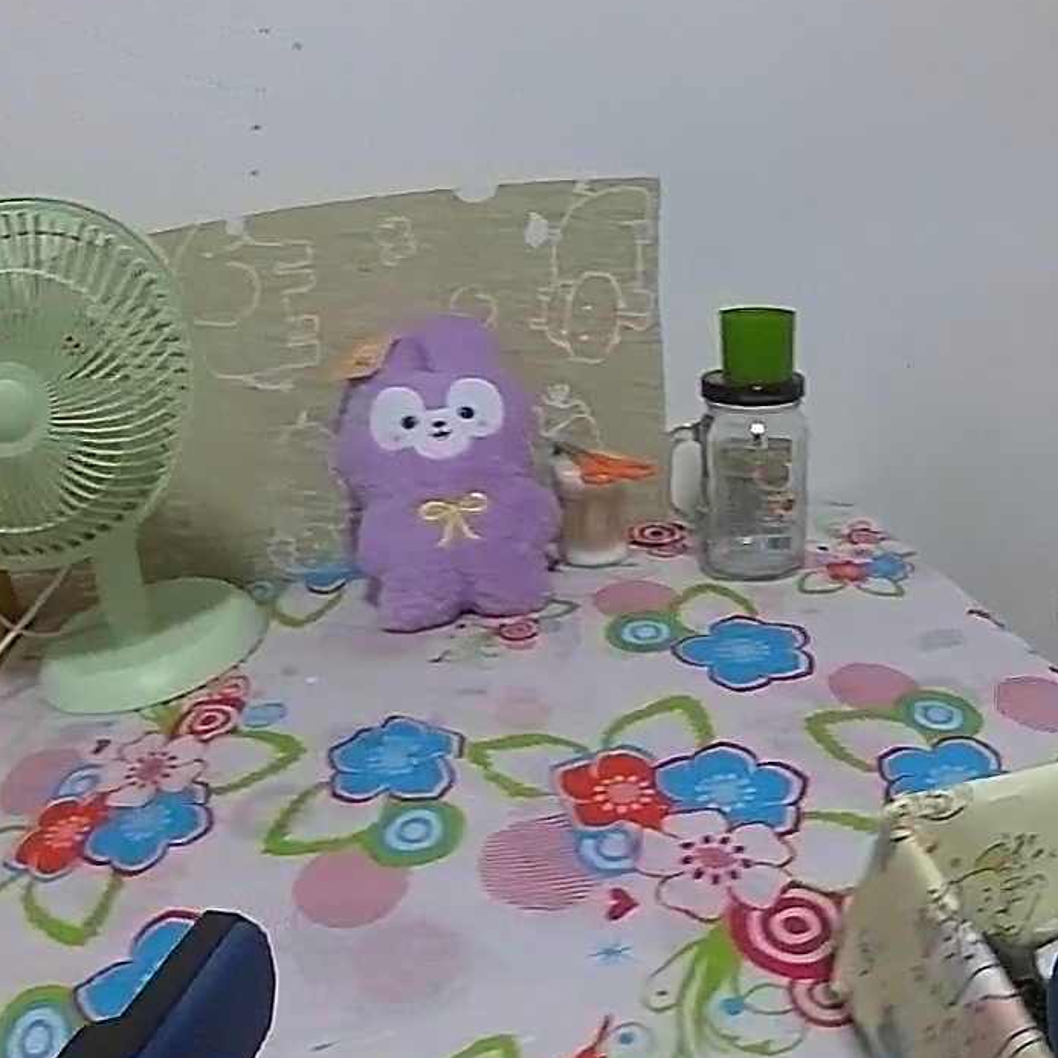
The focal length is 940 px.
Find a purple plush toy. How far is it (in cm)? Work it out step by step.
Location: (437, 437)
Edge pixels: (352, 492), (531, 454)
Apparent span = sqrt((531 - 352)^2 + (492 - 454)^2) = 183 px
True span: about 12.6 cm
Distance from the camera = focal length * true span / apparent span = 940 * 12.6 / 183 = 64.7 cm
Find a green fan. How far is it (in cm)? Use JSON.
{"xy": [22, 374], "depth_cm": 39.2}
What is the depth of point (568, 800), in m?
0.448
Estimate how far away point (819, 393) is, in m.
0.773
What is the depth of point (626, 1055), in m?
0.314
